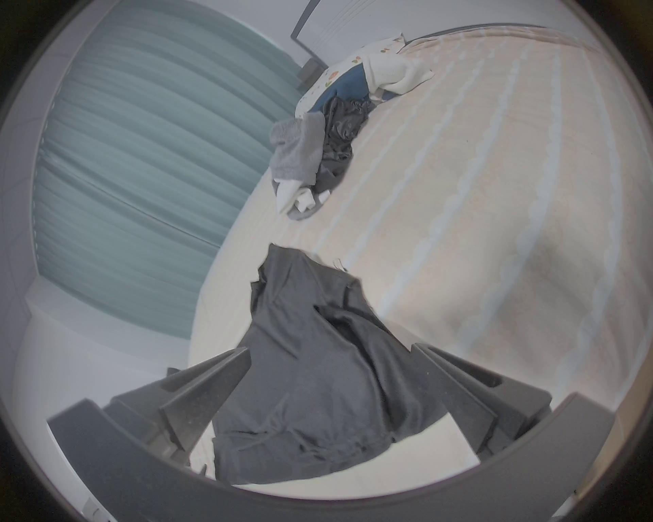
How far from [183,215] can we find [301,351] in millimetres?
1688

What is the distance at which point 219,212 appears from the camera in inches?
54.59

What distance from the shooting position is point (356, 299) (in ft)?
0.62

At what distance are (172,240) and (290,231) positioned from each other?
5.431 feet

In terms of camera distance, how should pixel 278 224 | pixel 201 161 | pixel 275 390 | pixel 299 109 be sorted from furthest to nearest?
pixel 201 161, pixel 299 109, pixel 278 224, pixel 275 390

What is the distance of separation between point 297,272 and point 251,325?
164 mm

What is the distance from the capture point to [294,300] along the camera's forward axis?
10.57 inches

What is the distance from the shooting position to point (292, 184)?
299mm

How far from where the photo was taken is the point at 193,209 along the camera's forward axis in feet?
4.18

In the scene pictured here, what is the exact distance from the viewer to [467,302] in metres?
0.11

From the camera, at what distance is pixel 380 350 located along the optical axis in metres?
0.14

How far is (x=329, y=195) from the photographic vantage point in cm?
31.9

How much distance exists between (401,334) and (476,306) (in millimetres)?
68

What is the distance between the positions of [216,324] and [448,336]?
72.6 centimetres

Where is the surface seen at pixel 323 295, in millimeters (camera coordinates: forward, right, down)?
(219, -3, 43)

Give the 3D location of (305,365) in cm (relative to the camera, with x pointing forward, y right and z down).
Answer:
(20.3, -2.7, 13.2)

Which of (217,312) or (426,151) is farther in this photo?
(217,312)

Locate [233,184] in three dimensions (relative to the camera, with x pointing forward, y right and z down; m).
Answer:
(1.314, -0.785, -0.643)

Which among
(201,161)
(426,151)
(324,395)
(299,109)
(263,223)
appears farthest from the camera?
(201,161)

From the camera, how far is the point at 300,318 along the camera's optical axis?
0.24m

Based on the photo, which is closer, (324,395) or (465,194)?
(465,194)

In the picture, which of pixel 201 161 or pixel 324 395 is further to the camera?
pixel 201 161

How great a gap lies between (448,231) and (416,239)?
32 millimetres
